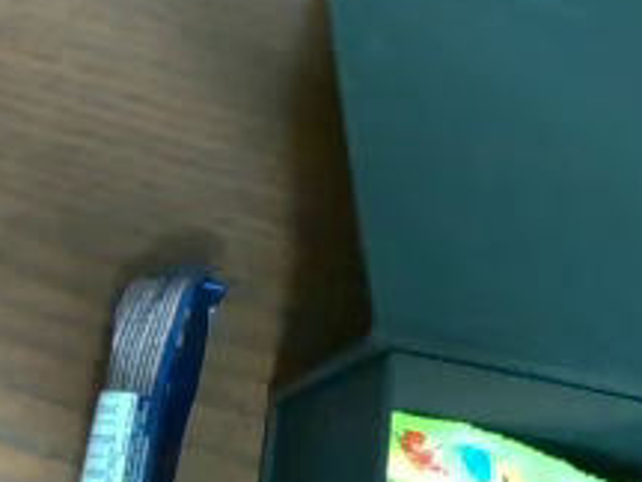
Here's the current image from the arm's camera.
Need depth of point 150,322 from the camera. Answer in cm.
Roughly 26 cm.
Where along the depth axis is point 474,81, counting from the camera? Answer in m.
It's roughly 0.33 m from the lens.
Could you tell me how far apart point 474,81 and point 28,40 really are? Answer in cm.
My estimate is 15 cm.
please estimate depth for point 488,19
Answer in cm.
It's roughly 36 cm from the lens.
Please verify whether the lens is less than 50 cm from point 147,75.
Yes
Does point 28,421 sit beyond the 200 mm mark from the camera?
Yes
